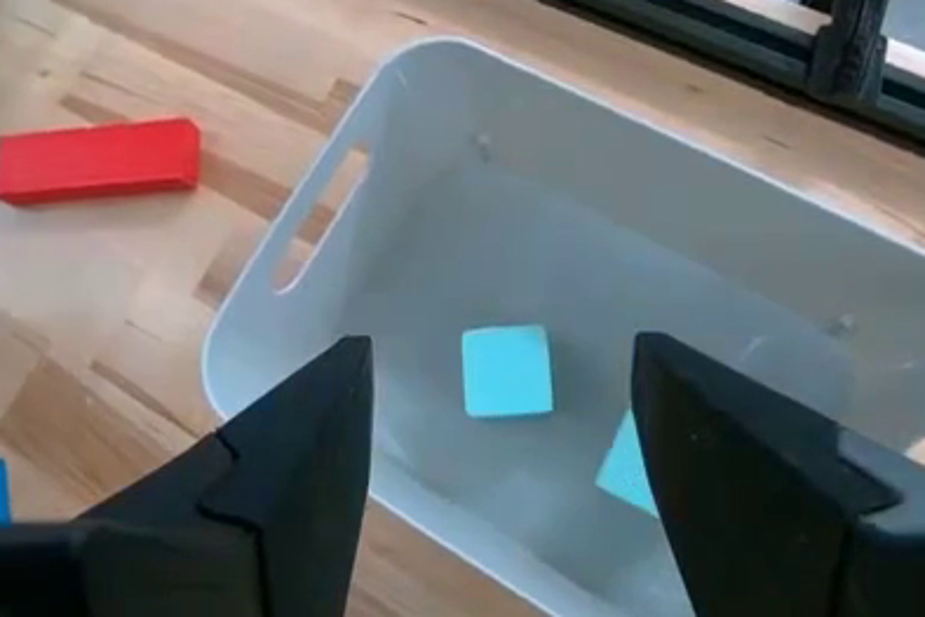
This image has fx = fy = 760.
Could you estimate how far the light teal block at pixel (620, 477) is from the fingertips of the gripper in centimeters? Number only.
18.8
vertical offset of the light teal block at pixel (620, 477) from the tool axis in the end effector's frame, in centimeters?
down 12.3
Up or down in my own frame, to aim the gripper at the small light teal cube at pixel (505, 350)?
down
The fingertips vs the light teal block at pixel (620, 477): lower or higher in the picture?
higher
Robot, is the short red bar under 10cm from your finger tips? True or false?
false
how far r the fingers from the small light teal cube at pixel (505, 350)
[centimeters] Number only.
15.5
